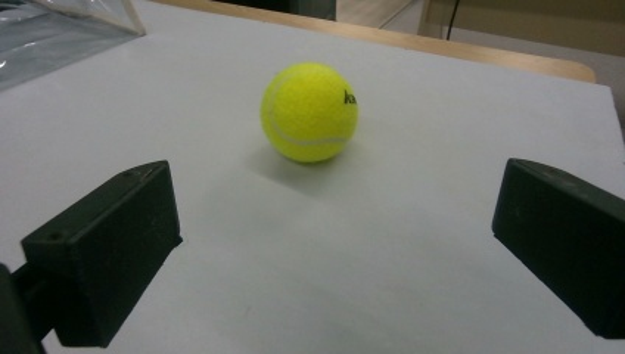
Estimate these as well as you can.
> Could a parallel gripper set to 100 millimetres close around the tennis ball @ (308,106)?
Yes
